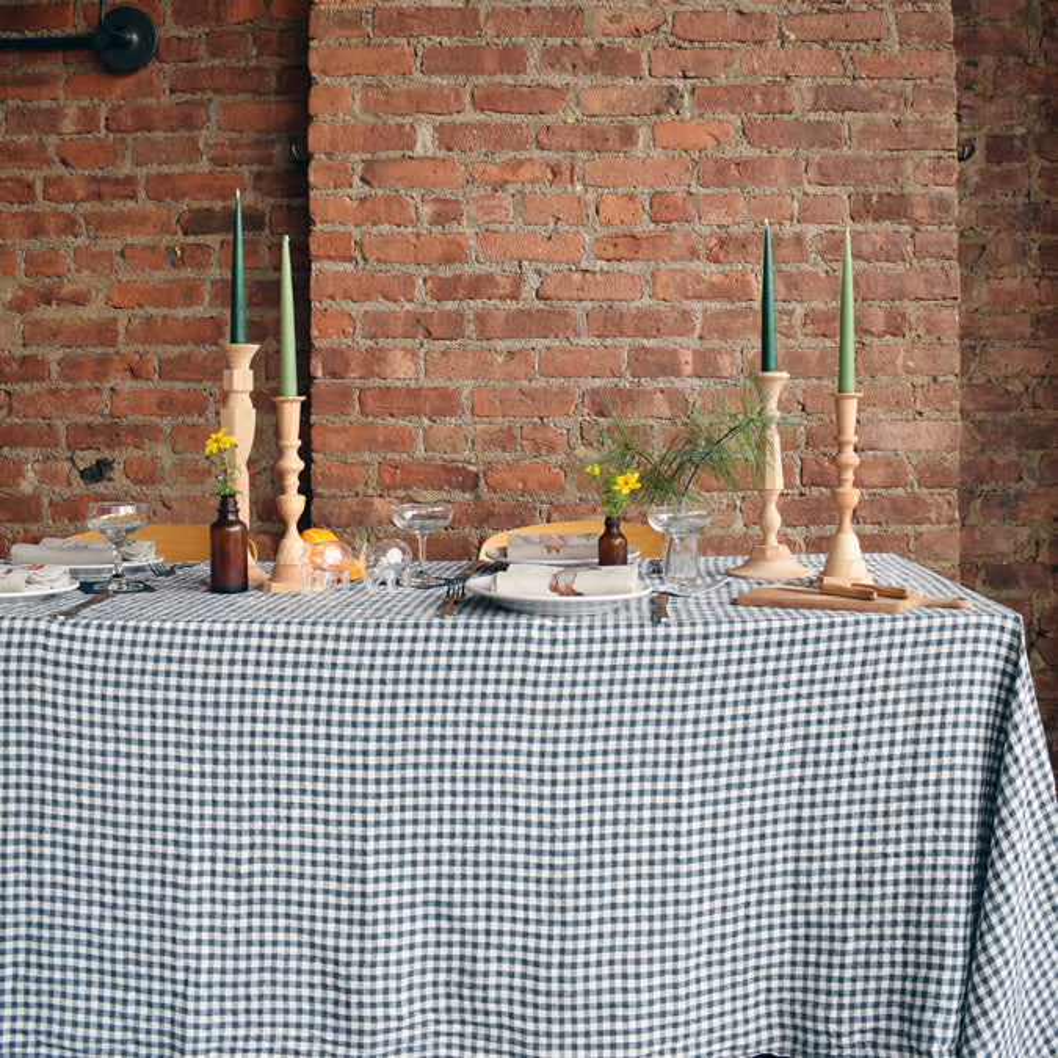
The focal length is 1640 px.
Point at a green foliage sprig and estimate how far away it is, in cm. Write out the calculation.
Position in the image: (690, 447)
Endpoints: (596, 461), (765, 436)
Apparent span = √((765 - 596)² + (461 - 436)²) = 171 px
True span ≈ 28.5 cm
Distance from the camera = focal length × true span / apparent span = 1640 × 28.5 / 171 = 273.3 cm
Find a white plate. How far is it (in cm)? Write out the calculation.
Position in the image: (552, 602)
Endpoints: (467, 590), (648, 594)
Apparent span = √((648 - 467)² + (594 - 590)²) = 181 px
True span ≈ 25.9 cm
Distance from the camera = focal length × true span / apparent span = 1640 × 25.9 / 181 = 234.7 cm
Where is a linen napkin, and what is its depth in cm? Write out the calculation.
Position in the image: (566, 580)
Endpoints: (492, 582), (638, 580)
Apparent span = √((638 - 492)² + (582 - 580)²) = 146 px
True span ≈ 21.5 cm
Distance from the camera = focal length × true span / apparent span = 1640 × 21.5 / 146 = 241.5 cm
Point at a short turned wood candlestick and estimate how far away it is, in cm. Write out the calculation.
Position in the image: (770, 491)
Endpoints: (770, 579), (771, 372)
Apparent span = √((771 - 770)² + (579 - 372)²) = 207 px
True span ≈ 33.2 cm
Distance from the camera = focal length × true span / apparent span = 1640 × 33.2 / 207 = 263.0 cm
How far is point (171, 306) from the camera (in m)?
3.584
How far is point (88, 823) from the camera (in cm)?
228.2
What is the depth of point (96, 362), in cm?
359.7
